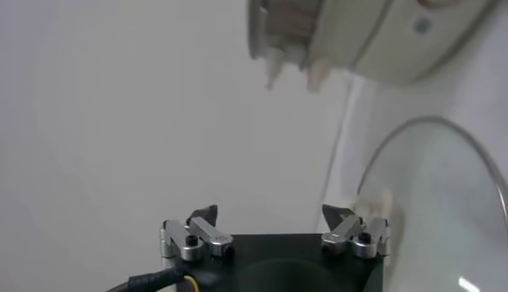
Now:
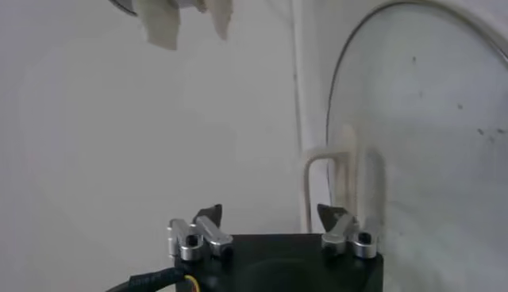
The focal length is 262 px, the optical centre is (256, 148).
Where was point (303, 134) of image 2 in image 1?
[332, 178]
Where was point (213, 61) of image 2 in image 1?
[277, 95]
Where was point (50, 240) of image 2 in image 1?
[90, 195]
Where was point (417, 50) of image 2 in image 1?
[451, 156]
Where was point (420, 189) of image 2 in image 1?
[428, 245]
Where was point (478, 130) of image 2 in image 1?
[476, 217]
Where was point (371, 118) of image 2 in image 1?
[404, 187]
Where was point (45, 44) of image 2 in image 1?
[151, 41]
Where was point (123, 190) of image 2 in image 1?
[164, 175]
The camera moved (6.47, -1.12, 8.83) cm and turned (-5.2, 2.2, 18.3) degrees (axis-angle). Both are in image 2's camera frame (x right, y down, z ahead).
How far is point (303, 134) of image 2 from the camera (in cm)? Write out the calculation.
Match in image 1: (332, 178)
Lens distortion: small
With the camera's turn undone = (332, 178) rotated by (5.2, -2.2, -18.3) degrees = (323, 131)
Shift in x = 323 - 303 = 20 px
Pixels from centre = 323 - 256 = 67 px
Depth = (focal length * move right - pixels from centre * move ahead) / shift = (262 * 6.47 - 67 * 8.83) / 20 = (1695.14 - 591.61) / 20 = 1103.53 / 20 = 55.2 cm
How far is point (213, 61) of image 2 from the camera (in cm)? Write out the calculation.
Match in image 1: (277, 95)
Lens distortion: small
With the camera's turn undone = (277, 95) rotated by (5.2, -2.2, -18.3) degrees = (246, 68)
Shift in x = 246 - 213 = 33 px
Pixels from centre = 246 - 256 = -10 px
Depth = (focal length * move right - pixels from centre * move ahead) / shift = (262 * 6.47 - (-10) * 8.83) / 33 = (1695.14 - (-88.3)) / 33 = 1783.44 / 33 = 54.0 cm
